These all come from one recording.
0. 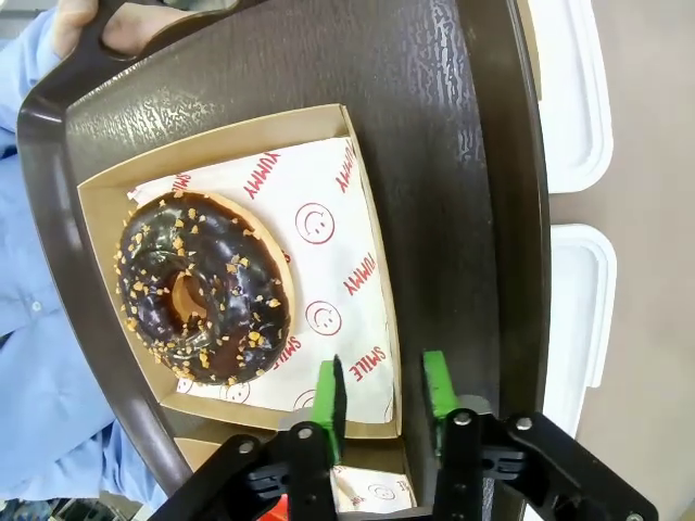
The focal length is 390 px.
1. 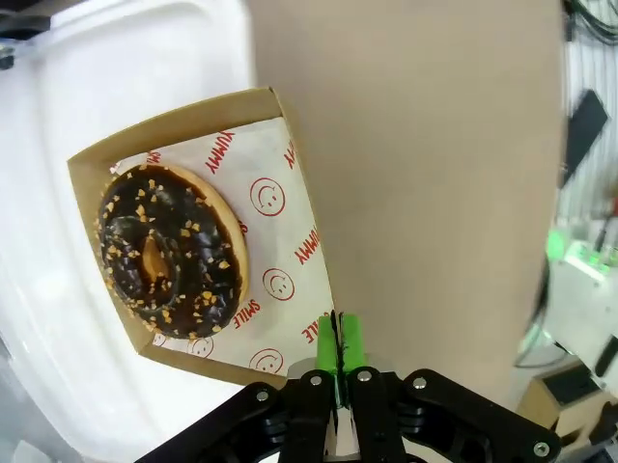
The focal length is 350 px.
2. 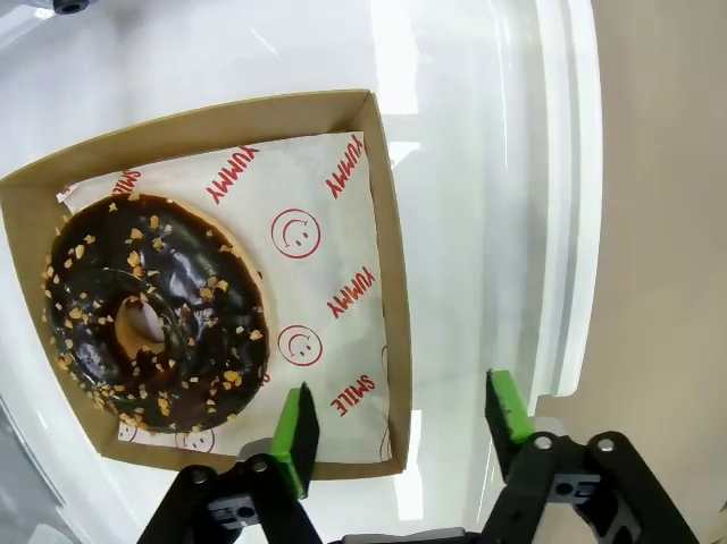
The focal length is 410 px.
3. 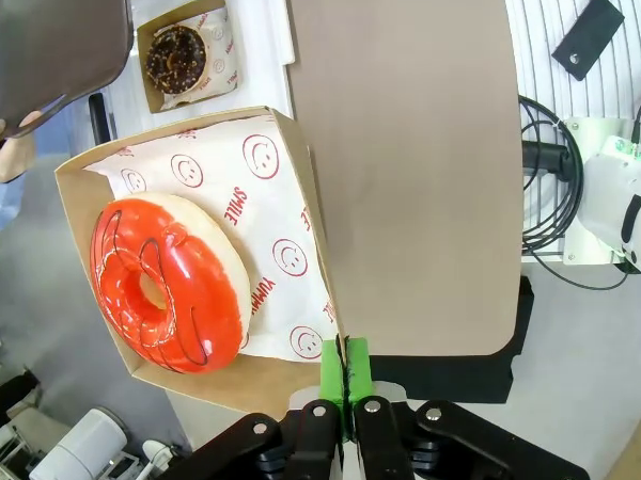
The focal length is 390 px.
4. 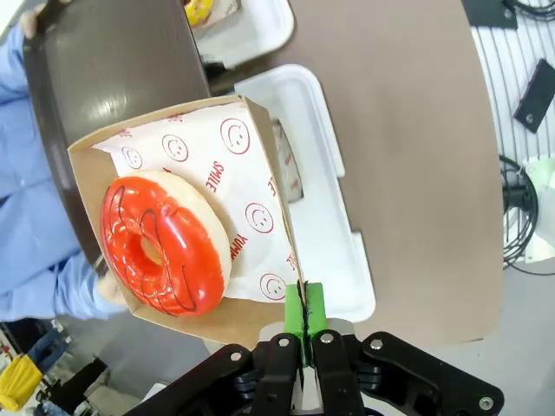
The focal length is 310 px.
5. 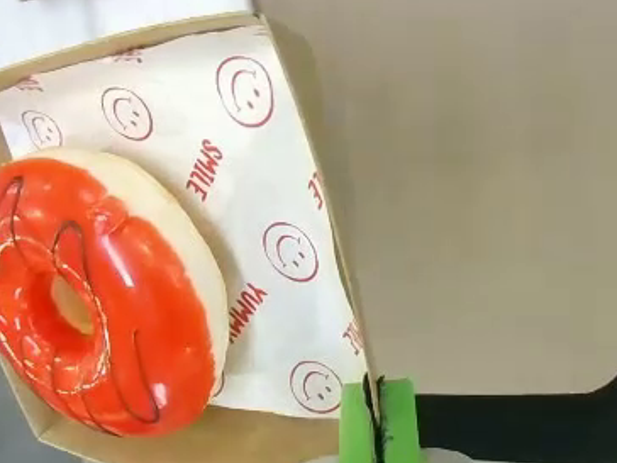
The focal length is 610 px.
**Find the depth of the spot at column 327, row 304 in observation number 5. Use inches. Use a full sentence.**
The camera sees the spot at column 327, row 304 in observation number 5 at a depth of 7 inches.

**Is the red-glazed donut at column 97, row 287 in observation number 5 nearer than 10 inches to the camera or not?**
yes

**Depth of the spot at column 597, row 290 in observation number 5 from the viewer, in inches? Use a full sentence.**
The camera is separated from the spot at column 597, row 290 in observation number 5 by 18 inches.

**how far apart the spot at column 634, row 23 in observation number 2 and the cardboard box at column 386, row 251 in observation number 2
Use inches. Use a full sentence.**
The cardboard box at column 386, row 251 in observation number 2 lies at a distance from the spot at column 634, row 23 in observation number 2 of about 5 inches.

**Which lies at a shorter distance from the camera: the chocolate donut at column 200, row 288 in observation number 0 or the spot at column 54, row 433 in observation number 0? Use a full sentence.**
Looking at the chocolate donut at column 200, row 288 in observation number 0 and the spot at column 54, row 433 in observation number 0, what sits nearer the lens is the chocolate donut at column 200, row 288 in observation number 0.

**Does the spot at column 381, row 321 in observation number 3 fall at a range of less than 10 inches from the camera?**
no

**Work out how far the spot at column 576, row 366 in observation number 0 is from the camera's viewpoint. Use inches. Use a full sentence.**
The camera is separated from the spot at column 576, row 366 in observation number 0 by 14 inches.

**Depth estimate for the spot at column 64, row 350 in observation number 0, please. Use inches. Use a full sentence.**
In camera coordinates, the spot at column 64, row 350 in observation number 0 has a depth of 15 inches.

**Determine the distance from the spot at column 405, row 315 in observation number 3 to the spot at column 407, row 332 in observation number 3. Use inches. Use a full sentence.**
Taking depth into account, the spot at column 405, row 315 in observation number 3 and the spot at column 407, row 332 in observation number 3 are 1 inch apart.

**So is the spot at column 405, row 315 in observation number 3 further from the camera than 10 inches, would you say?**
yes

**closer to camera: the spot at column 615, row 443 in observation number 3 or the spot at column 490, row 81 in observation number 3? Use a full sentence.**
Checking the spot at column 615, row 443 in observation number 3 against the spot at column 490, row 81 in observation number 3, the one with less depth is the spot at column 490, row 81 in observation number 3.

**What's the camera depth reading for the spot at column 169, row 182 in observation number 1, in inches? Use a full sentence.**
In camera coordinates, the spot at column 169, row 182 in observation number 1 has a depth of 5 inches.

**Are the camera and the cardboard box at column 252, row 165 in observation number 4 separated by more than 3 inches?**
yes

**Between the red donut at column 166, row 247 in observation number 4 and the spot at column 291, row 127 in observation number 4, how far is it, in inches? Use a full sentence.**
The 3D distance between the spot at column 291, row 127 in observation number 4 and the red donut at column 166, row 247 in observation number 4 comes to 14 inches.

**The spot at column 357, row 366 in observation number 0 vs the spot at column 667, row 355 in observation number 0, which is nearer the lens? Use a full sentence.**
In the comparison between the spot at column 357, row 366 in observation number 0 and the spot at column 667, row 355 in observation number 0, the closer to the camera is the spot at column 357, row 366 in observation number 0.

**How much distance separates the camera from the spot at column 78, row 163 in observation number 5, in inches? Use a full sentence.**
The spot at column 78, row 163 in observation number 5 lies at roughly 6 inches from the camera.

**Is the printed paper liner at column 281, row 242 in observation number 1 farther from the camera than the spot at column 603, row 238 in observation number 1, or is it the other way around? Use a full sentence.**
Comparing how far the printed paper liner at column 281, row 242 in observation number 1 and the spot at column 603, row 238 in observation number 1 are from the camera, the farther is the spot at column 603, row 238 in observation number 1.

